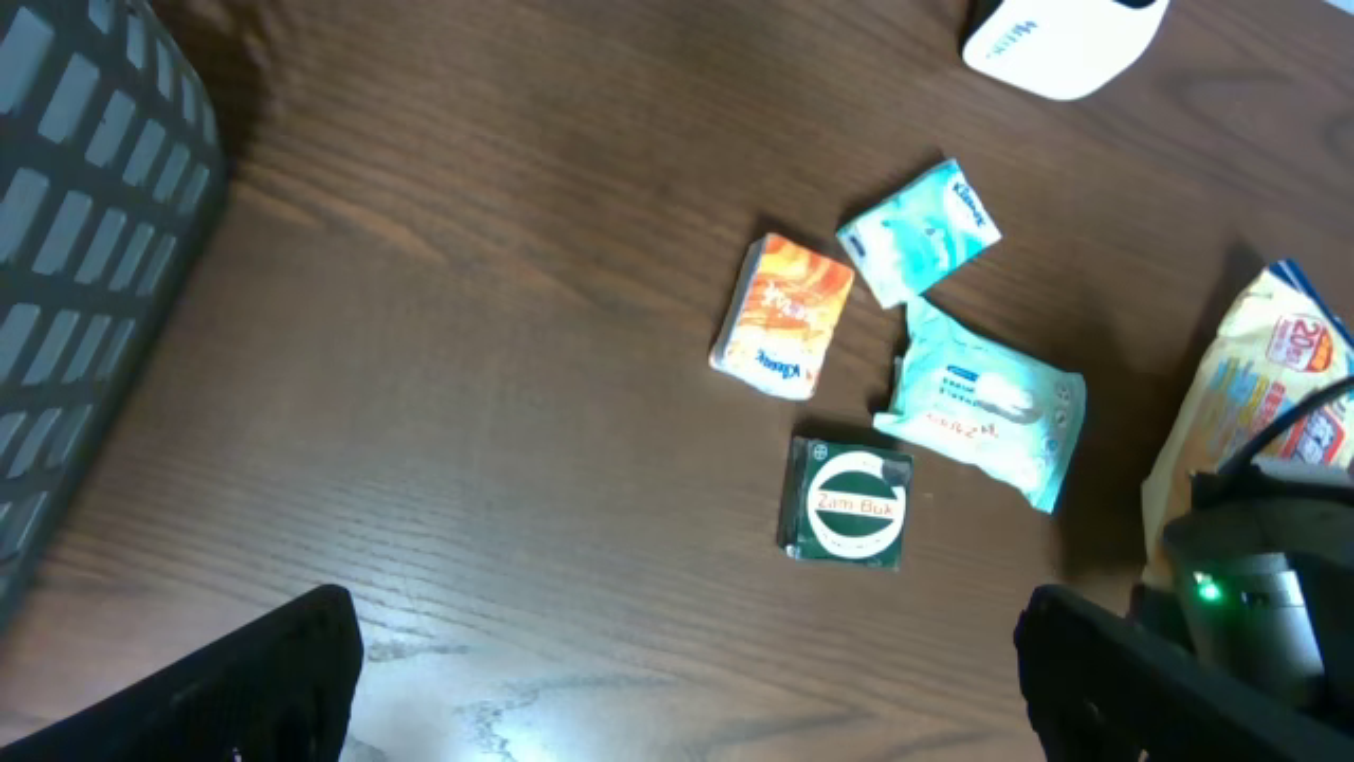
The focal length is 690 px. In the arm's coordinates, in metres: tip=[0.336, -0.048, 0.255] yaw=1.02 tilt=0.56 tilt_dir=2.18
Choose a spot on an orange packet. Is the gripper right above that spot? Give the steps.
Orange packet: at (769, 352)
Spot straight below the gripper: (553, 475)
Error right in the picture: about 0.104 m
Error up in the picture: about 0.064 m
Picture right, in the arm's axes = (cos(yaw), sin(yaw)) = (cos(1.02), sin(1.02)) = (0.523, 0.852)
Picture up, in the arm's axes = (-sin(yaw), cos(yaw)) = (-0.852, 0.523)
Move = error right * picture right + error up * picture up = 0.104 * (0.523, 0.852) + 0.064 * (-0.852, 0.523) = (0.000, 0.122) m
Target = tip + move = (0.336, -0.048) + (0.000, 0.122) = (0.336, 0.074) m
Length of the move = sqrt(0.000^2 + 0.122^2) = 0.122 m
Lined up (within 0.02 m)? 0.122 >= 0.02, so no
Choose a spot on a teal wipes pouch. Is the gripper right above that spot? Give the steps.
Teal wipes pouch: at (989, 405)
Spot straight below the gripper: (553, 475)
Error right in the picture: about 0.227 m
Error up in the picture: about 0.039 m
Picture right, in the arm's axes = (cos(yaw), sin(yaw)) = (cos(1.02), sin(1.02)) = (0.523, 0.852)
Picture up, in the arm's axes = (-sin(yaw), cos(yaw)) = (-0.852, 0.523)
Move = error right * picture right + error up * picture up = 0.227 * (0.523, 0.852) + 0.039 * (-0.852, 0.523) = (0.085, 0.214) m
Target = tip + move = (0.336, -0.048) + (0.085, 0.214) = (0.421, 0.166) m
Length of the move = sqrt(0.085^2 + 0.214^2) = 0.230 m
Lined up (within 0.02 m)? 0.230 >= 0.02, so no
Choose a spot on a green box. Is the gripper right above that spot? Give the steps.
Green box: at (849, 479)
Spot straight below the gripper: (553, 475)
Error right in the picture: about 0.150 m
Error up in the picture: about -0.002 m
Picture right, in the arm's axes = (cos(yaw), sin(yaw)) = (cos(1.02), sin(1.02)) = (0.523, 0.852)
Picture up, in the arm's axes = (-sin(yaw), cos(yaw)) = (-0.852, 0.523)
Move = error right * picture right + error up * picture up = 0.150 * (0.523, 0.852) + (-0.002) * (-0.852, 0.523) = (0.080, 0.127) m
Target = tip + move = (0.336, -0.048) + (0.080, 0.127) = (0.416, 0.079) m
Length of the move = sqrt(0.080^2 + 0.127^2) = 0.150 m
Lined up (within 0.02 m)? 0.150 >= 0.02, so no
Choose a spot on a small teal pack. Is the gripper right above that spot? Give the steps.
Small teal pack: at (910, 242)
Spot straight below the gripper: (553, 475)
Error right in the picture: about 0.183 m
Error up in the picture: about 0.125 m
Picture right, in the arm's axes = (cos(yaw), sin(yaw)) = (cos(1.02), sin(1.02)) = (0.523, 0.852)
Picture up, in the arm's axes = (-sin(yaw), cos(yaw)) = (-0.852, 0.523)
Move = error right * picture right + error up * picture up = 0.183 * (0.523, 0.852) + 0.125 * (-0.852, 0.523) = (-0.011, 0.221) m
Target = tip + move = (0.336, -0.048) + (-0.011, 0.221) = (0.325, 0.173) m
Length of the move = sqrt((-0.011)^2 + 0.221^2) = 0.221 m
Lined up (within 0.02 m)? 0.221 >= 0.02, so no
